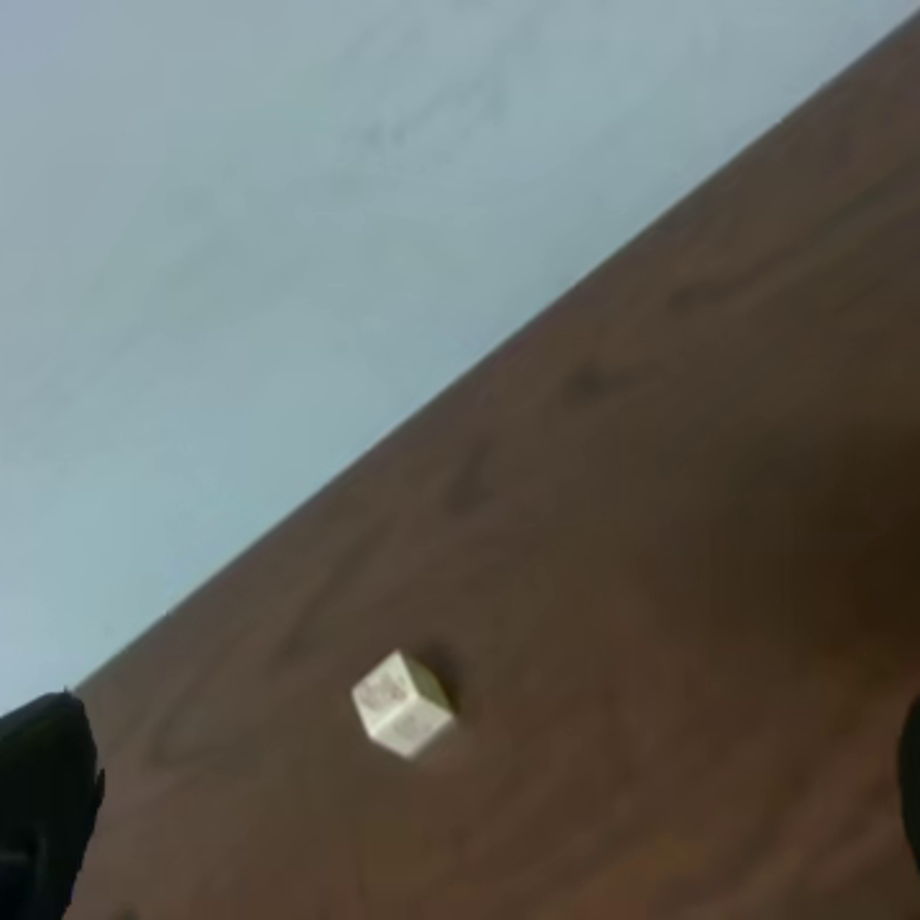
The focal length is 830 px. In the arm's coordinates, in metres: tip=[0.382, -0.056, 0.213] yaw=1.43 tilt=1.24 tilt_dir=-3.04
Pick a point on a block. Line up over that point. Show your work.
Block: pixel (399, 698)
Spot straight below the gripper: below the picture
Error right in the picture ≈ -0.175 m
Error up in the picture ≈ 0.127 m
Picture right, in the arm's axes = (cos(yaw), sin(yaw)) = (cos(1.43), sin(1.43)) = (0.140, 0.990)
Picture up, in the arm's axes = (-sin(yaw), cos(yaw)) = (-0.990, 0.140)
Move = error right × picture right + error up × picture up = -0.175 × (0.140, 0.990) + 0.127 × (-0.990, 0.140) = (-0.150, -0.155) m
Goal = tip + move = (0.382, -0.056) + (-0.150, -0.155) = (0.232, -0.211) m
Distance to move = √((-0.150)² + (-0.155)²) = 0.216 m
Lined up before moving (within 0.02 m)? 0.216 ≥ 0.02, so no
